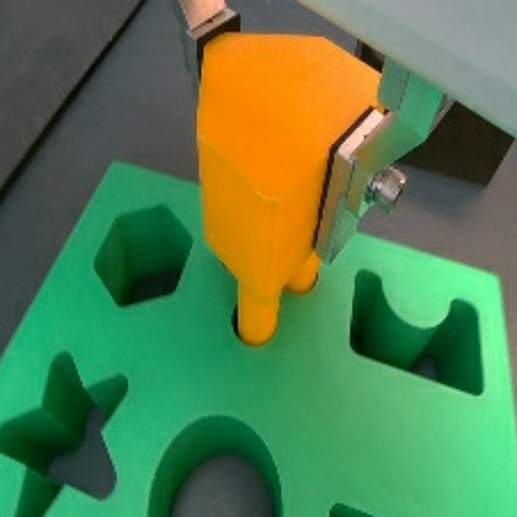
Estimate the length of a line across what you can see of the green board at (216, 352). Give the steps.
True size ≈ 23.6 cm
Opposite edges: (5, 352), (506, 352)
Size in pixels = 506 − 5 = 501 px
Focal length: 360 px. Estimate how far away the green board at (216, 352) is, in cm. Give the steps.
Depth = focal length × true size / size in pixels = 360 × 23.6 / 501 = 17.0 cm
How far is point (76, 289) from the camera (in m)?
0.18
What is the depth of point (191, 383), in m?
0.16
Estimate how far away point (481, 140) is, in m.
0.27
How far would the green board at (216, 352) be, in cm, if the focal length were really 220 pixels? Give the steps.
Depth = focal length × true size / size in pixels = 220 × 23.6 / 501 = 10.4 cm
